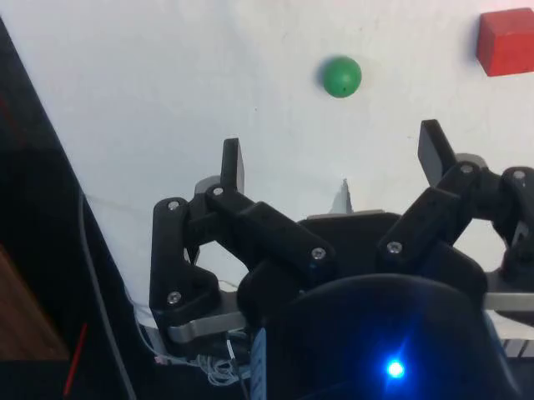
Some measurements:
What is the distance between the camera and the green ball @ (341, 77)? [m]
0.551 meters.

What is the distance between the camera and the red cube @ (507, 43)? [m]
0.509 meters.

Does the green ball @ (341, 77) measure wider than 0.02 meters across? Yes or no?
Yes.

What is the true 3D distance from the green ball @ (341, 77) to the red cube @ (507, 43)? [m]
0.166 meters.

